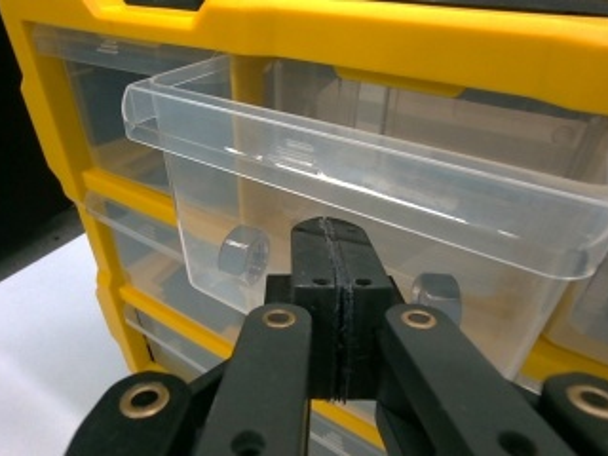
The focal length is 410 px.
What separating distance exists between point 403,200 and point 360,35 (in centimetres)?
5.8

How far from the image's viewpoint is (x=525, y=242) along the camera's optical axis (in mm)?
78

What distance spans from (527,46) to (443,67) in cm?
2.0

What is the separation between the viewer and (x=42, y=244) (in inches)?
56.68

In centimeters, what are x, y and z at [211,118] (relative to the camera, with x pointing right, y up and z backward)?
(-2.3, 2.7, -10.3)

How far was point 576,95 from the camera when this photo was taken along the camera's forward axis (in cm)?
9.5

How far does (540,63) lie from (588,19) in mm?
14

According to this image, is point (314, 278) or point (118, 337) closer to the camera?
point (314, 278)

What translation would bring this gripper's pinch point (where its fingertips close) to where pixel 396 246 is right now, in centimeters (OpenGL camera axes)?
(2.2, 0.1, -1.1)

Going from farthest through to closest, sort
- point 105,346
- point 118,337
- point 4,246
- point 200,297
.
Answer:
point 4,246 > point 105,346 > point 118,337 > point 200,297

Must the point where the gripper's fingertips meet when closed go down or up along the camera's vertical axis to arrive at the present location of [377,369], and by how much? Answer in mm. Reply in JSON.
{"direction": "down", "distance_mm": 23}

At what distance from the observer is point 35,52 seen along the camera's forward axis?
0.648 feet

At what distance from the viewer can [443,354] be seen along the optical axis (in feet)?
0.216

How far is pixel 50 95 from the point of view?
0.212 meters

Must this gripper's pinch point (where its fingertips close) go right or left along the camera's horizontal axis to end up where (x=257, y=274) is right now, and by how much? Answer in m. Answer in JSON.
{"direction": "left", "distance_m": 0.024}

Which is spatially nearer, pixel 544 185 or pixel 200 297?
pixel 544 185

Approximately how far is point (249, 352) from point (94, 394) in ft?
1.187

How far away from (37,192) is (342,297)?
1577mm

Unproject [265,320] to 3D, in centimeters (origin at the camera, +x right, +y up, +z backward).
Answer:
(-0.7, -1.6, -7.3)

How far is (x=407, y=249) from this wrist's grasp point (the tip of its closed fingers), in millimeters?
27

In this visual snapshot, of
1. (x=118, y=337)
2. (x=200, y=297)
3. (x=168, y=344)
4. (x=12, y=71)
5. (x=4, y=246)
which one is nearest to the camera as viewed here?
(x=200, y=297)

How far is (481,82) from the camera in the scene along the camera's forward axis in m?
0.107

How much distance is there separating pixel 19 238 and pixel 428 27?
1.602m

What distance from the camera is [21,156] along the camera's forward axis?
4.162ft

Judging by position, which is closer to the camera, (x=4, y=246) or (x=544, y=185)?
(x=544, y=185)

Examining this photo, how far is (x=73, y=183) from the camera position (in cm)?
24.2

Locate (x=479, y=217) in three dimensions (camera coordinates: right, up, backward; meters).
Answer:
(0.034, 0.002, -0.080)
